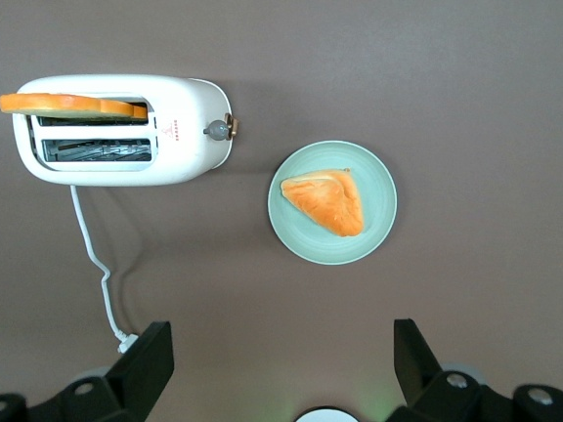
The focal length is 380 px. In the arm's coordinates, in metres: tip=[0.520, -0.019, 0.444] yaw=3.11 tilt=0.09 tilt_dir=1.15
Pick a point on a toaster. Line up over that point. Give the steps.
Toaster: pixel (180, 134)
Where the gripper would land: (314, 162)
Gap right in the image: about -0.148 m
Gap up in the image: about 0.057 m
Image right, in the arm's axes = (cos(yaw), sin(yaw)) = (cos(3.11), sin(3.11)) = (-1.000, 0.032)
Image up, in the arm's axes = (-sin(yaw), cos(yaw)) = (-0.032, -1.000)
Move = gap right * image right + gap up * image up = -0.148 * (-1.000, 0.032) + 0.057 * (-0.032, -1.000) = (0.146, -0.062) m
Target = tip + move = (0.520, -0.019) + (0.146, -0.062) = (0.666, -0.081) m
Length of the move = sqrt(0.146^2 + (-0.062)^2) = 0.159 m
Lined up before the move (within 0.02 m)? 0.159 >= 0.02, so no
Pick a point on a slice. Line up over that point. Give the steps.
Slice: pixel (71, 104)
Where the gripper would land: (314, 162)
Gap right in the image: about -0.229 m
Gap up in the image: about 0.093 m
Image right, in the arm's axes = (cos(yaw), sin(yaw)) = (cos(3.11), sin(3.11)) = (-1.000, 0.032)
Image up, in the arm's axes = (-sin(yaw), cos(yaw)) = (-0.032, -1.000)
Move = gap right * image right + gap up * image up = -0.229 * (-1.000, 0.032) + 0.093 * (-0.032, -1.000) = (0.226, -0.100) m
Target = tip + move = (0.520, -0.019) + (0.226, -0.100) = (0.746, -0.119) m
Length of the move = sqrt(0.226^2 + (-0.100)^2) = 0.247 m
Lined up before the move (within 0.02 m)? 0.247 >= 0.02, so no
